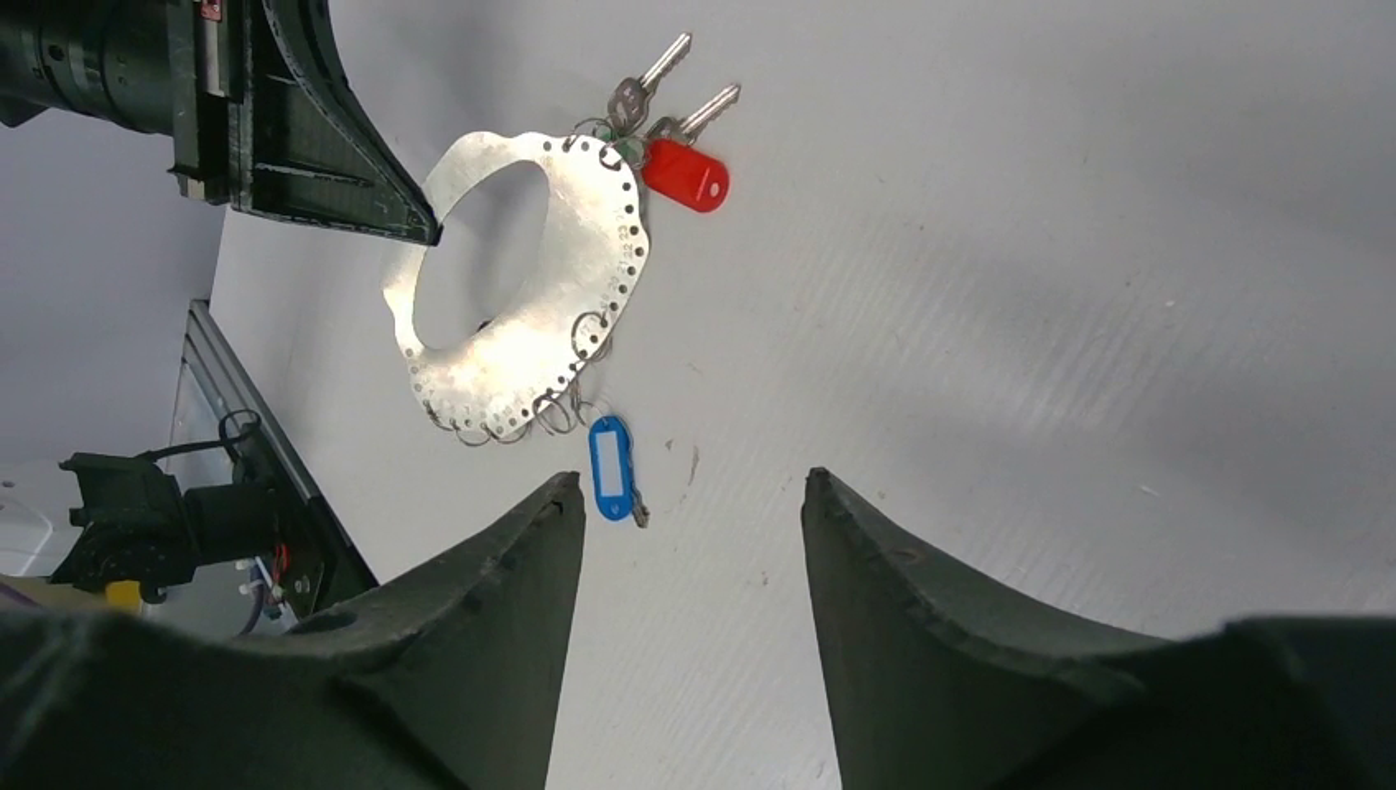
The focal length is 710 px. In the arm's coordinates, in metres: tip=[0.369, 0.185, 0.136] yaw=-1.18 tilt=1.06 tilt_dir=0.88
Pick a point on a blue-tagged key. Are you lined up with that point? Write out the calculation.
Blue-tagged key: pixel (613, 476)
Going straight down, the gripper lands at: (924, 453)
Offset right in the picture ≈ -0.150 m
Offset up in the picture ≈ -0.017 m
Picture right, in the arm's axes = (cos(yaw), sin(yaw)) = (cos(-1.18), sin(-1.18)) = (0.381, -0.925)
Picture up, in the arm's axes = (-sin(yaw), cos(yaw)) = (0.925, 0.381)
Move = offset right * picture right + offset up * picture up = -0.150 * (0.381, -0.925) + (-0.017) * (0.925, 0.381) = (-0.073, 0.132) m
New position = tip + move = (0.369, 0.185) + (-0.073, 0.132) = (0.296, 0.317) m
Distance to move = sqrt((-0.073)^2 + 0.132^2) = 0.151 m
Lined up (within 0.02 m)? 0.151 >= 0.02, so no
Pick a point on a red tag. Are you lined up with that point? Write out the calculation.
Red tag: pixel (685, 173)
Going straight down, the gripper lands at: (924, 453)
Offset right in the picture ≈ -0.101 m
Offset up in the picture ≈ 0.114 m
Picture right, in the arm's axes = (cos(yaw), sin(yaw)) = (cos(-1.18), sin(-1.18)) = (0.381, -0.925)
Picture up, in the arm's axes = (-sin(yaw), cos(yaw)) = (0.925, 0.381)
Move = offset right * picture right + offset up * picture up = -0.101 * (0.381, -0.925) + 0.114 * (0.925, 0.381) = (0.067, 0.137) m
New position = tip + move = (0.369, 0.185) + (0.067, 0.137) = (0.436, 0.322) m
Distance to move = sqrt(0.067^2 + 0.137^2) = 0.153 m
Lined up (within 0.02 m)? 0.153 >= 0.02, so no
